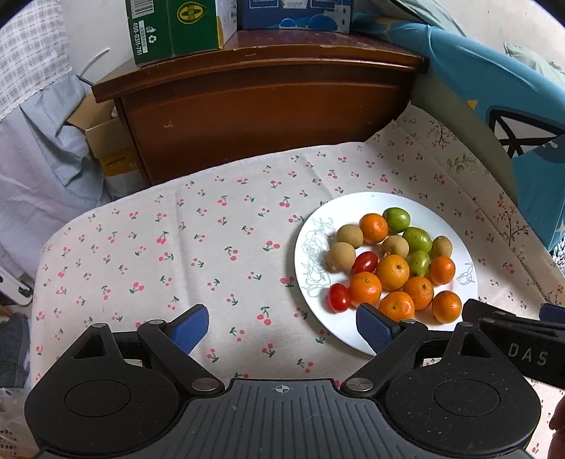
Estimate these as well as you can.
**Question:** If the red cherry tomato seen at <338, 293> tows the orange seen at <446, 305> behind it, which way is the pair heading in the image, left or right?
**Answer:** Left.

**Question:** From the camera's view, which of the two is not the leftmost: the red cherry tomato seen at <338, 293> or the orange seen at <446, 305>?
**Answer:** The orange.

